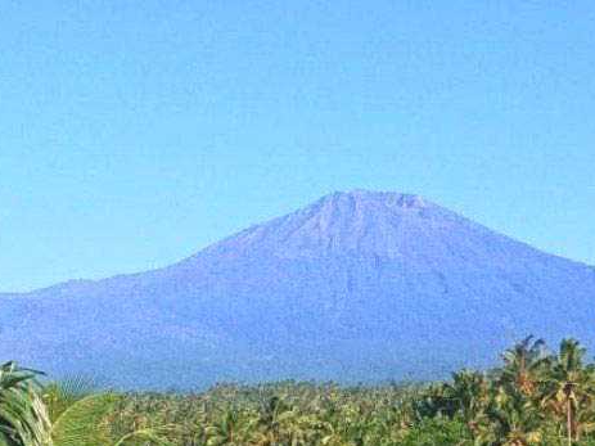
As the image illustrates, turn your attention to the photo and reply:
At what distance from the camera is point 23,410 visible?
23.9ft

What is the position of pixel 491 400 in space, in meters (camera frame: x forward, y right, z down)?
(69.76, 10.48, 9.58)

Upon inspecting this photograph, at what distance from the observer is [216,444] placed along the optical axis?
79819mm

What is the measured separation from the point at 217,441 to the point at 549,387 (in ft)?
69.9

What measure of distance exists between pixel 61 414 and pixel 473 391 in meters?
62.6

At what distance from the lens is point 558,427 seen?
219 ft

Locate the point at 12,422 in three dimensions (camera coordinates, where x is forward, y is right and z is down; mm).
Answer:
(7222, -1576, 1102)

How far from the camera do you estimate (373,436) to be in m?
72.4

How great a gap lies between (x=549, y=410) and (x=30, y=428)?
64.0m

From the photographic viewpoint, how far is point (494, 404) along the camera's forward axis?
68.9 meters

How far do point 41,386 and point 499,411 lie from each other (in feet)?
190

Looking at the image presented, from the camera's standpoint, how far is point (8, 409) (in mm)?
7244

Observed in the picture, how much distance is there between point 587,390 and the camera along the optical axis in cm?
7238

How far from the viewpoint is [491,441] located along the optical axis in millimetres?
62175

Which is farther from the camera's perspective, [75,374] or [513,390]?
[513,390]

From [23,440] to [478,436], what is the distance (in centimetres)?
5653

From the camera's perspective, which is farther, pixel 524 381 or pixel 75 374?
pixel 524 381

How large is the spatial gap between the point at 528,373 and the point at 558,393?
380cm

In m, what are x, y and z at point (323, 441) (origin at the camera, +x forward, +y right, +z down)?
(76.86, 1.52, 12.96)

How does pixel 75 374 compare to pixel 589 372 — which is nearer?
pixel 75 374

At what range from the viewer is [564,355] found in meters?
75.3
